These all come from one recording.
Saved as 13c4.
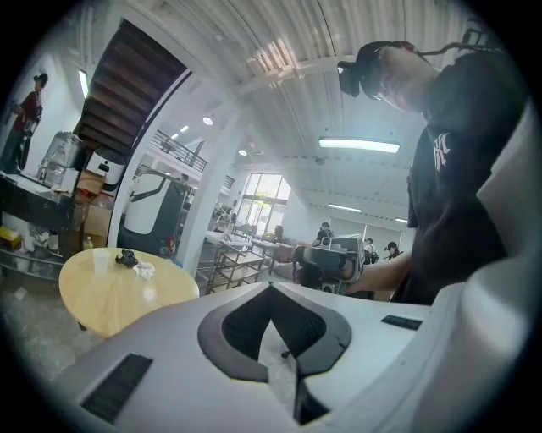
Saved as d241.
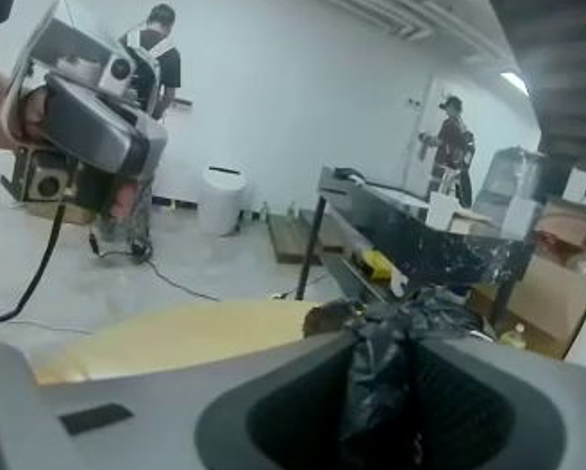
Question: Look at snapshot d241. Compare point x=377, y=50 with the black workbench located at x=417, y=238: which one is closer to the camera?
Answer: The black workbench located at x=417, y=238.

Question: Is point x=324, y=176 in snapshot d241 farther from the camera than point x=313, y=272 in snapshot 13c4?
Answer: Yes.

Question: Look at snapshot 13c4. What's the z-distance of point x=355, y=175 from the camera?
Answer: 2.73 metres.

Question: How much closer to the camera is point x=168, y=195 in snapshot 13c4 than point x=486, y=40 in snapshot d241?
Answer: 0.58 metres.

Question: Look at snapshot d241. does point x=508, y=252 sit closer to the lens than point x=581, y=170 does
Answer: Yes.

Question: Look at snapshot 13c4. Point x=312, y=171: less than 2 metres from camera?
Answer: No.

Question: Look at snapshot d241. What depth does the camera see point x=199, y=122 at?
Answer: 2.66 metres.

